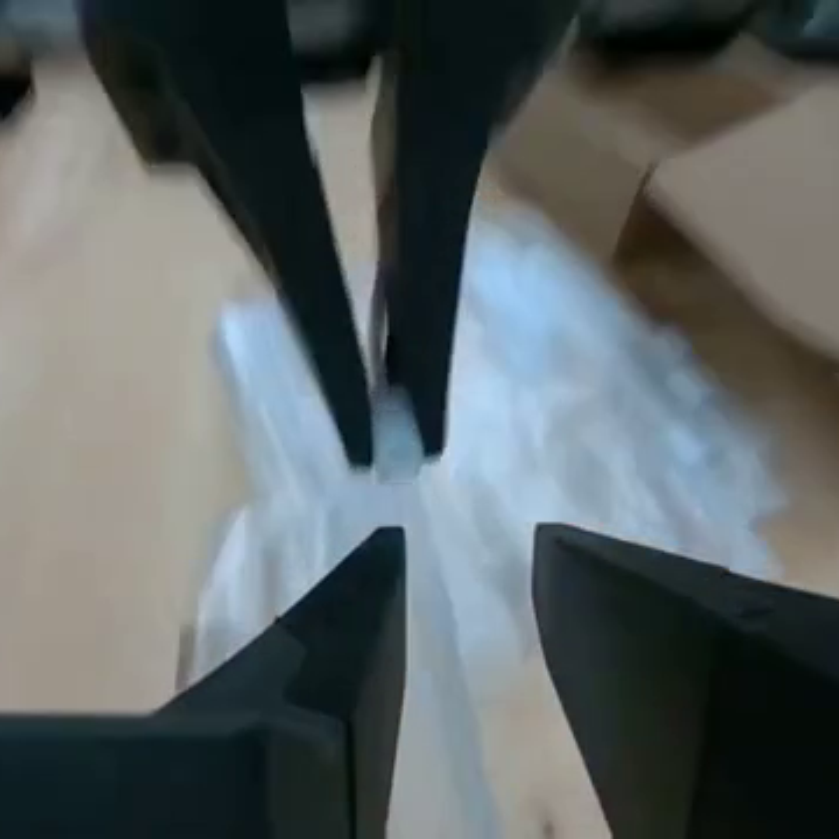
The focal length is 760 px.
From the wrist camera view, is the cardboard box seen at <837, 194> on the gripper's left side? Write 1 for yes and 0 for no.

0

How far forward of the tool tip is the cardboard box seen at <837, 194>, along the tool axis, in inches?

About 8.4 inches

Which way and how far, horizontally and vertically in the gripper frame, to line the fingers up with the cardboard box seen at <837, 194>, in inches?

Right: 6.4 inches, up: 1.4 inches

